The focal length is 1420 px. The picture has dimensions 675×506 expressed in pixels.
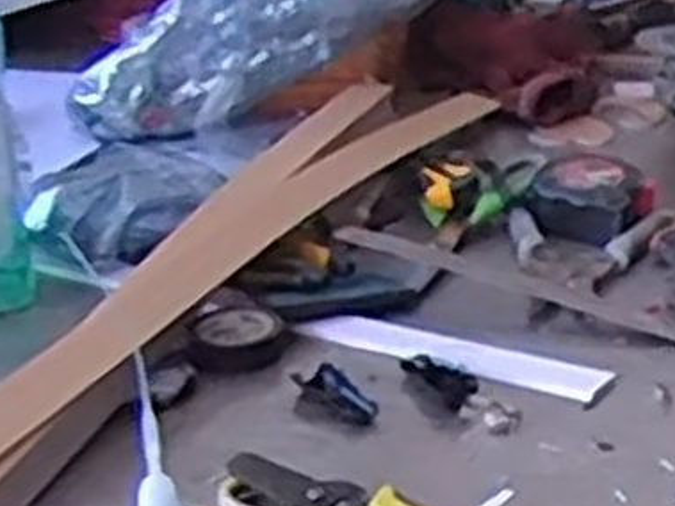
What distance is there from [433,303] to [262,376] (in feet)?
0.47

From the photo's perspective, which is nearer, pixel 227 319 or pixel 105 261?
pixel 227 319

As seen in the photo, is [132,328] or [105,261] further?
[105,261]

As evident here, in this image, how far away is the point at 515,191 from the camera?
1069 mm

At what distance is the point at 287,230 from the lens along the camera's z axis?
3.114 ft

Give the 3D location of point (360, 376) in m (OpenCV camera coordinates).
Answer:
(0.014, 0.073, 0.837)

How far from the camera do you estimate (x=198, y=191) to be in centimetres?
103.6

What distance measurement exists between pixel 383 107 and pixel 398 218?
17.5cm

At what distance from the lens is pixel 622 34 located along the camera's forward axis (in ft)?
4.73

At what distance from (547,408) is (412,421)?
2.99 inches

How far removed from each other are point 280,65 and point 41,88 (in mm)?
353

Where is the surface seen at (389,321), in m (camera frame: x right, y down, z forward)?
(0.033, 0.043, 0.898)

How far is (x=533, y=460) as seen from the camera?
0.74m

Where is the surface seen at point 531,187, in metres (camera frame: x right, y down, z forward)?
(0.143, -0.048, 1.047)

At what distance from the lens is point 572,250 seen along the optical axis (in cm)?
98.3

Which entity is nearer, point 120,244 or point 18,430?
point 18,430

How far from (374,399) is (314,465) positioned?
0.08 meters

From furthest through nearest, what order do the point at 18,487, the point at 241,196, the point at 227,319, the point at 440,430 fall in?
the point at 241,196
the point at 227,319
the point at 440,430
the point at 18,487

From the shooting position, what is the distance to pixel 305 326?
0.89 meters

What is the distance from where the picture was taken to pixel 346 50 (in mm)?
1302

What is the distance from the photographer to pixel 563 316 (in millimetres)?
908

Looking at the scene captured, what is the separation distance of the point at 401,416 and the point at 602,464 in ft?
0.39

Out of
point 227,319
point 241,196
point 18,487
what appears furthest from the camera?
point 241,196
